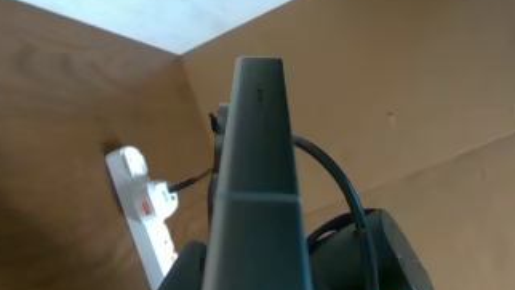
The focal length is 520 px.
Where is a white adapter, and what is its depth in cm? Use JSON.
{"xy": [146, 197], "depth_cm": 65.1}
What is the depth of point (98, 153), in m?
0.676
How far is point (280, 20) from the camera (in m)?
1.067
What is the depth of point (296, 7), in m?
1.058
